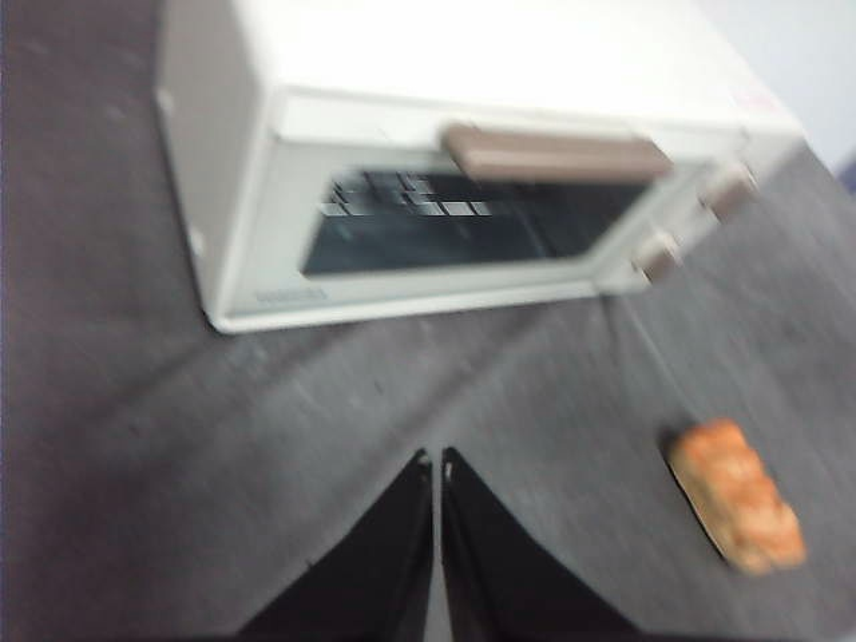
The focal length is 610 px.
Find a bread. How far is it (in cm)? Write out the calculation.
Pixel: (741, 511)
Endpoints: (702, 523), (771, 479)
Size in pixels = sqrt((771 - 702)**2 + (523 - 479)**2) = 82 px
Actual size ~ 5.7 cm
Distance = focal length * actual size / size in pixels = 610 * 5.7 / 82 = 42.4 cm
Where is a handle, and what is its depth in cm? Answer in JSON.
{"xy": [486, 154], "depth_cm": 26.6}
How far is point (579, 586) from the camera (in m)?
0.07
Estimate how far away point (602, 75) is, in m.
0.33
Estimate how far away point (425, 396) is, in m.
0.42
